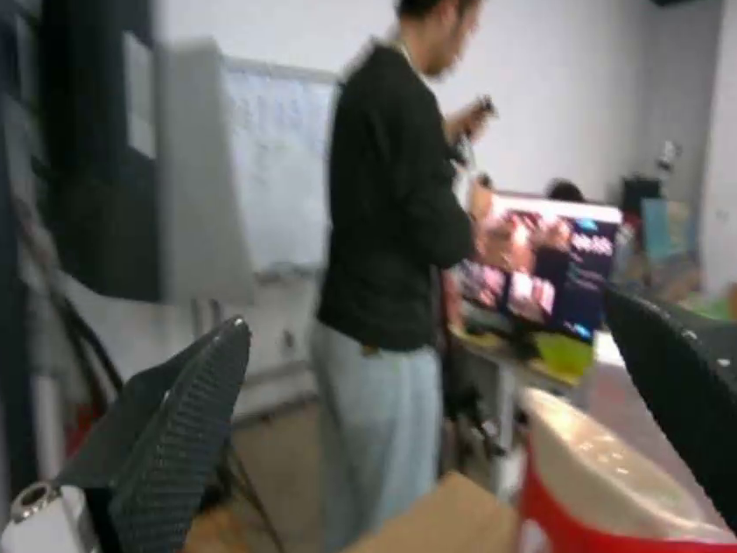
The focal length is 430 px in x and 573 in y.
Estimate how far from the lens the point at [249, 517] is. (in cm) 189.6 centimetres
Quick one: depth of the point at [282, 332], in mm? 2532 millimetres
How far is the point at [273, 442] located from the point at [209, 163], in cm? 147.5 centimetres
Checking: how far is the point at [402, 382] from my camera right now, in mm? 997 millimetres
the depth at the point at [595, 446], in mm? 355 millimetres
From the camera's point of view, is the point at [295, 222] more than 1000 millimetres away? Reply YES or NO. YES
